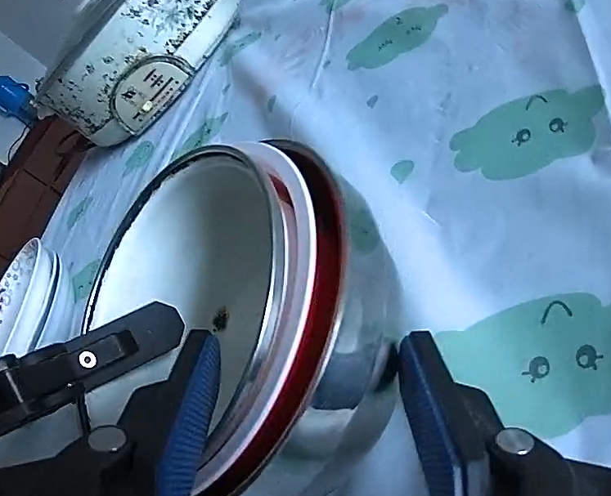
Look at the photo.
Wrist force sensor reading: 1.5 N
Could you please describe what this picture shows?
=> A black gripper is positioned around a stack of round basins on a pale tablecloth with green cartoon shapes, with white bowls and a worn, speckled appliance nearby.
Could you check which is nearer to the camera, the spot at pixel (252,53) or the spot at pixel (509,126)? Answer in a sentence.
=> Of the spot at pixel (252,53) and the spot at pixel (509,126), the camera is closer to the spot at pixel (509,126).
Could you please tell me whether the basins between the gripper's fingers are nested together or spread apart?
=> The basins are nested together.
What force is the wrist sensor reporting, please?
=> 1.5 N
does the spot at pixel (186,96) sit further than 20 cm away from the lens
=> yes
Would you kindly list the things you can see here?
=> I can see a gripper, some basins, a few white bowls, a speckled white appliance, a patterned tablecloth, a brown piece of furniture and something blue.
The spot at pixel (20,92) nearer to the lens than the spot at pixel (241,33)?
=> no
The brown cabinet seen at (6,240) — depth? Answer in a sentence.
=> The camera sees the brown cabinet seen at (6,240) at a depth of 184.5 cm.
